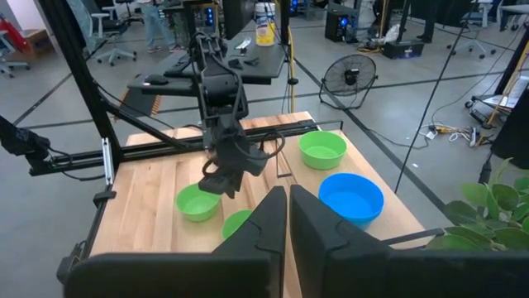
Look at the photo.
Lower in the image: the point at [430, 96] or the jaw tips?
the jaw tips
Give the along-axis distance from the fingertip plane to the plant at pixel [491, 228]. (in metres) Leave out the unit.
0.120
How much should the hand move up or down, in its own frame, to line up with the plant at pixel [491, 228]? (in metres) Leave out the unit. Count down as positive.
0.107
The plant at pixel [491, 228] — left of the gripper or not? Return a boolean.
false
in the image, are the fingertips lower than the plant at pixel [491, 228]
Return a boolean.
false
